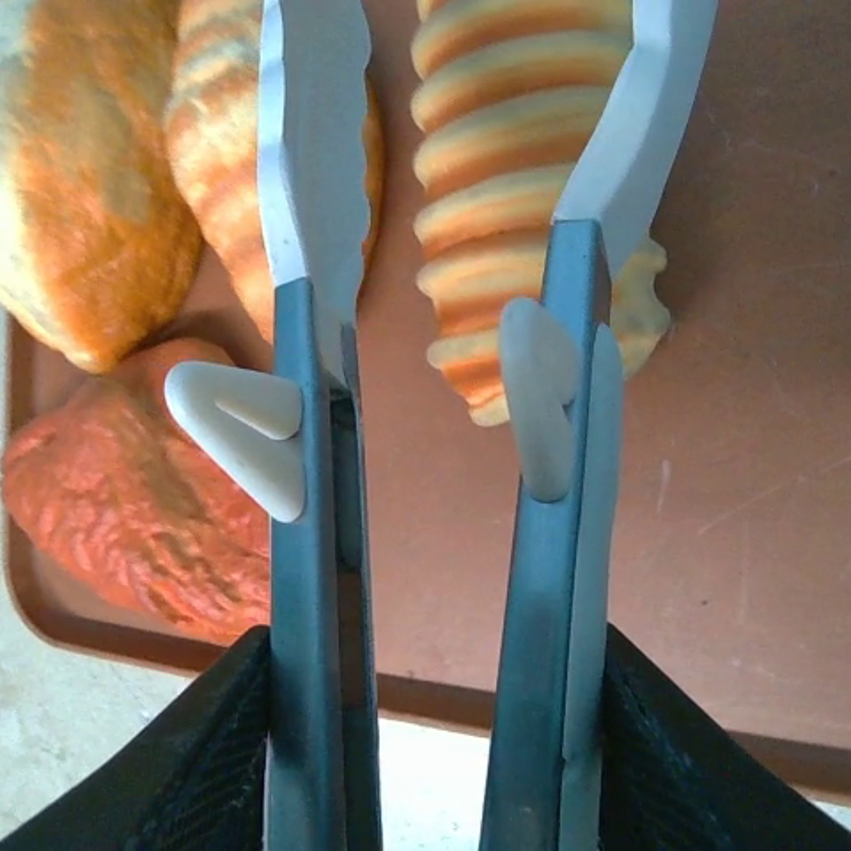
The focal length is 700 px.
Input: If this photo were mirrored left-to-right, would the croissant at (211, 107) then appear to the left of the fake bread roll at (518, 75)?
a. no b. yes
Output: a
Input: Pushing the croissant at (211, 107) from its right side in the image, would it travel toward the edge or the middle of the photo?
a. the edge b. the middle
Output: a
